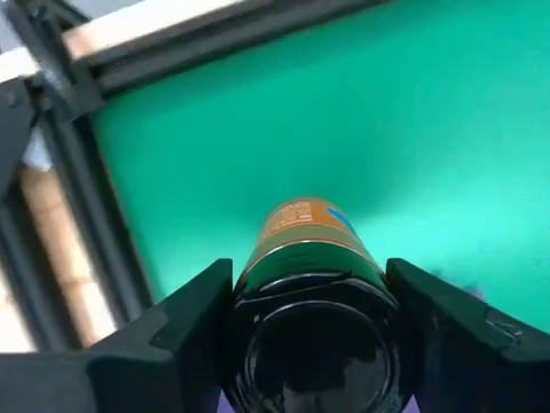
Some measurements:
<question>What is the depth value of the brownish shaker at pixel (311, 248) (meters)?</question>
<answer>0.090 metres</answer>
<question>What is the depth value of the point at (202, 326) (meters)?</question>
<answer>0.073 metres</answer>
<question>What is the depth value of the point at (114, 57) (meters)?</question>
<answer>0.198 metres</answer>
